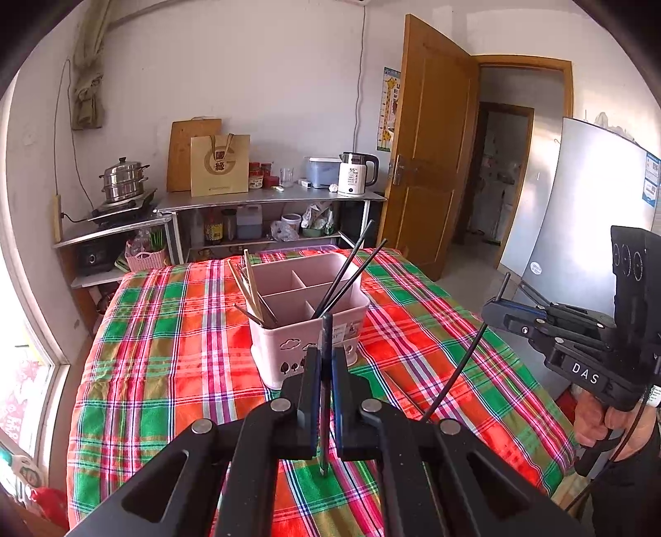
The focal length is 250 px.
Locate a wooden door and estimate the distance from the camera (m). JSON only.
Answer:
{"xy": [430, 165], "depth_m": 1.389}

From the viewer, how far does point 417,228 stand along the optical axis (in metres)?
1.632

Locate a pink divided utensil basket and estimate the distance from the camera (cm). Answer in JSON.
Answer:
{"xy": [306, 331], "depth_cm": 29.3}

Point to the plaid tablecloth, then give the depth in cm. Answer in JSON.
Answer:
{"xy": [165, 331], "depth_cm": 37.6}

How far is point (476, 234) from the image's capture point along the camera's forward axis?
330.8 centimetres

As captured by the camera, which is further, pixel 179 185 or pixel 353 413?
pixel 179 185

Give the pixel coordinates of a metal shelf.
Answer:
(269, 203)

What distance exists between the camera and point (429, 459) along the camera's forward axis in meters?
0.064

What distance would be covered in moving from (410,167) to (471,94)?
90.7 centimetres

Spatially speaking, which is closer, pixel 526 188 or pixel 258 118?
pixel 258 118

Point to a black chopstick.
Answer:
[326,331]

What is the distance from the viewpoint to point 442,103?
1165 mm

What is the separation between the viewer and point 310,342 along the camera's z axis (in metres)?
0.307

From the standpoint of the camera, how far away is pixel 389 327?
45.2cm

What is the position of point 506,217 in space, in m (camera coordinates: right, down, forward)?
(2.809, -1.133, 3.153)

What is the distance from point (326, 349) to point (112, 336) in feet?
1.476

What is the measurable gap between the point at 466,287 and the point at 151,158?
2.665 m

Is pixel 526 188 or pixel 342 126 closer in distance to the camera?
pixel 342 126

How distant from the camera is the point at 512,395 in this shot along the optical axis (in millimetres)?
320

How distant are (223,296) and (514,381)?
582 millimetres

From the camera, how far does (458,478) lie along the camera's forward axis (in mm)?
45

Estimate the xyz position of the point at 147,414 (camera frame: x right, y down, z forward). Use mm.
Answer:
(-238, 166, 243)
